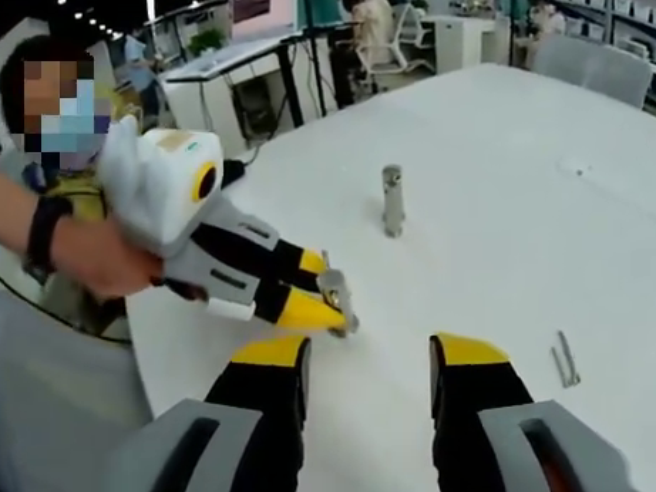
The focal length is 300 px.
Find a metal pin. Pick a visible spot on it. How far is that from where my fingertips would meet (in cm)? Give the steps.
Where the fingertips would meet: at (370, 342), depth ≈ 12.5 cm
Metal pin: at (394, 212), depth ≈ 30.4 cm
Forward = object depth − fingertip depth = 30.4 − 12.5 = 17.9 cm
Right of the fingertips ≈ 3.0 cm
Down from the fingertips ≈ -5.4 cm
Distance = √(forward² + right² + down²) = √(17.9² + 3.0² + (-5.4)²) = 18.9 cm
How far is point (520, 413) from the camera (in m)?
0.054
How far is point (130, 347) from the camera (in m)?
0.228
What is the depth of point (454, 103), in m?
0.618
